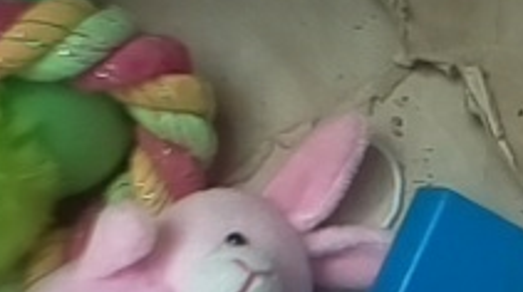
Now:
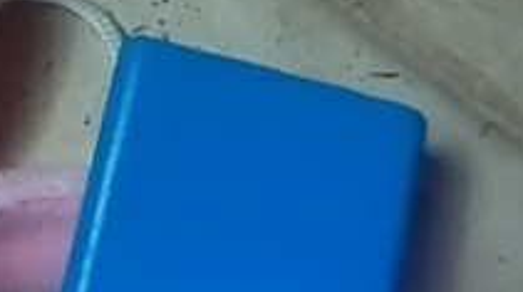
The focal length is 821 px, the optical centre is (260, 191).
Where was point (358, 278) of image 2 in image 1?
out of view
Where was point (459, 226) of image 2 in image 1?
out of view
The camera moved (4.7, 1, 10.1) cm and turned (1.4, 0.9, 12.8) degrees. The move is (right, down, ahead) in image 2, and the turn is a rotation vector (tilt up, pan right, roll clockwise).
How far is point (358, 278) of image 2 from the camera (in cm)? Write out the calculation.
Match in image 1: out of view, so can't triangulate
Depth ≈ 7.5 cm
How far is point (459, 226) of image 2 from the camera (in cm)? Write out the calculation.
Match in image 1: out of view, so can't triangulate
Depth ≈ 8.9 cm
